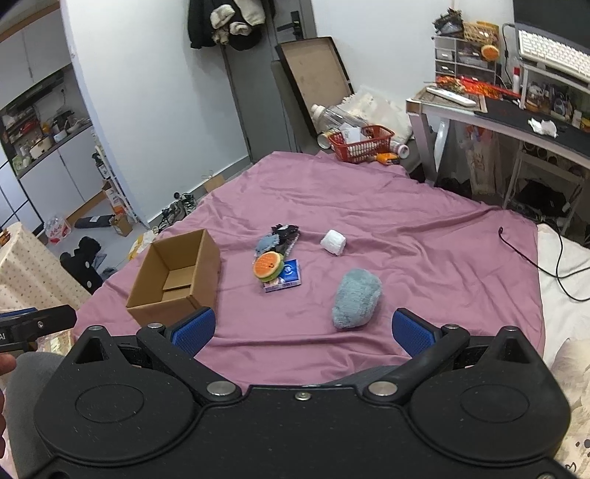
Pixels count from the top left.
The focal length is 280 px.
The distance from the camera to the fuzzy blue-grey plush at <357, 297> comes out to 397 mm.
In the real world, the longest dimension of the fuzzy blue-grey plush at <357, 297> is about 99 mm.
